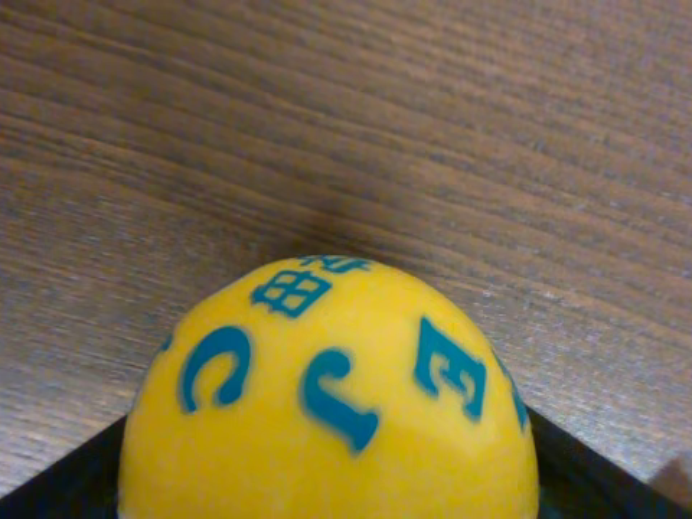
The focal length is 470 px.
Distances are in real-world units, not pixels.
Query: What is the direct line distance between pixel column 35, row 130 and pixel column 144, row 273?
Result: 0.043 metres
Query: Need the closer of pixel column 192, row 332 and pixel column 489, row 110 to the camera.
Result: Pixel column 192, row 332
Query: how far is pixel column 600, row 329 from pixel column 348, row 176 in real life
Result: 0.077 metres
Query: What's the z-distance of pixel column 599, row 143 from the camera?
Result: 0.122 metres
